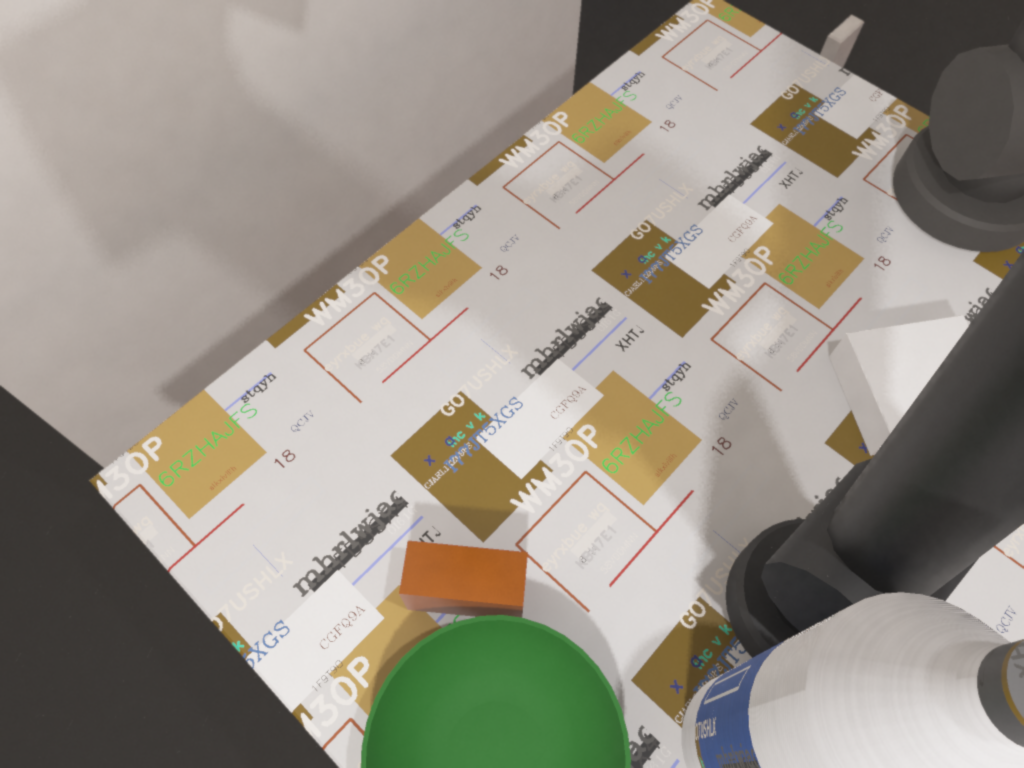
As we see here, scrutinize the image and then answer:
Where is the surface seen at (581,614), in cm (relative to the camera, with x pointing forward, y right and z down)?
(53.0, 4.7, 15.6)

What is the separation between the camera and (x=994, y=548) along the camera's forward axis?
21.73 inches

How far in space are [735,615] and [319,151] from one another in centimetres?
58.4

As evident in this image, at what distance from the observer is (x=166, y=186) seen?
2.212 feet

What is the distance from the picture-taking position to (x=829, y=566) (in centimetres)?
39.6

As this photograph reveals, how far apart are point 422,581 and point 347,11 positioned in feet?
1.68

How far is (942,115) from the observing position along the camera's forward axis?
633 millimetres

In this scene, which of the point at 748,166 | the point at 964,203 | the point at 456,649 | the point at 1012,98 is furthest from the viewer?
the point at 748,166

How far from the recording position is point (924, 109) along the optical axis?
2.02m

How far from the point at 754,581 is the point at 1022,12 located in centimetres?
241.9

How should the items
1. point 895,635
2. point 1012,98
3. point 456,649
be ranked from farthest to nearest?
1. point 1012,98
2. point 456,649
3. point 895,635

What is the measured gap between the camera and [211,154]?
2.261 feet

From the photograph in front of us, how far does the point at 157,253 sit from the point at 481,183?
30.1 cm

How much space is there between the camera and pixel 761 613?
1.628 feet

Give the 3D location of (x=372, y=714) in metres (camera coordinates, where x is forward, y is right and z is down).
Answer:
(0.459, -0.081, 0.193)

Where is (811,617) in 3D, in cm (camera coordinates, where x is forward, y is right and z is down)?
(42.8, 16.3, 12.7)

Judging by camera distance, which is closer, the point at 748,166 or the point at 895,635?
the point at 895,635

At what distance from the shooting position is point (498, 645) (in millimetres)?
498

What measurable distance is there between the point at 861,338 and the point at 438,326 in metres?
0.32

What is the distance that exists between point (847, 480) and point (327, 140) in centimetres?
59.1

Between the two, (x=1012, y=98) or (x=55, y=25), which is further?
(x=1012, y=98)

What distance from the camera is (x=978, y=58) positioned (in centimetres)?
58.4
